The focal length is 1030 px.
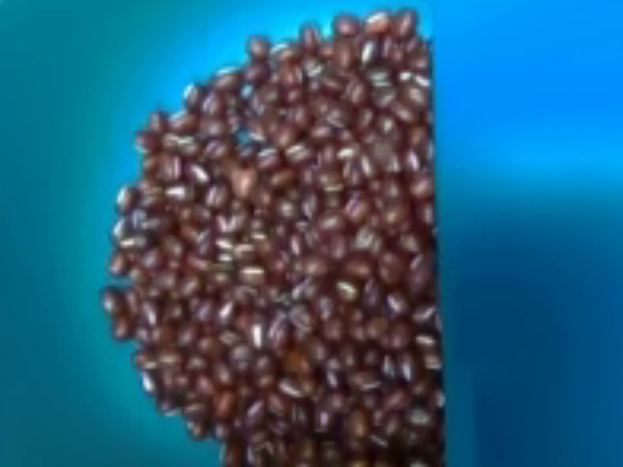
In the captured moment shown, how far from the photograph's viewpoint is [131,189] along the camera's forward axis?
277 mm

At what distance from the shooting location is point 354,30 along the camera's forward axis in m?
0.269

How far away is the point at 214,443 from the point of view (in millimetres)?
267

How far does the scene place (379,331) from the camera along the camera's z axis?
252 millimetres

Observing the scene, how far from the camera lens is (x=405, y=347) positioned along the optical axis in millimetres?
250

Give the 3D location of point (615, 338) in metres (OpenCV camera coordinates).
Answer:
(0.028, 0.009, 0.090)

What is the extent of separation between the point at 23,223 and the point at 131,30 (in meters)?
0.052

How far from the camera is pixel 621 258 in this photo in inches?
3.52

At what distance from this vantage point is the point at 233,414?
0.263 m

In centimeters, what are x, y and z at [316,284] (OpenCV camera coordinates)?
(0.2, 1.3, 25.6)

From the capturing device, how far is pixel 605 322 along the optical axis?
0.090 m

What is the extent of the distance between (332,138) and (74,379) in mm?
85

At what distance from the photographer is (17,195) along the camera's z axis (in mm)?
253

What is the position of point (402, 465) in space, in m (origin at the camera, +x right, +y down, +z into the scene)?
(0.023, 0.057, 0.252)
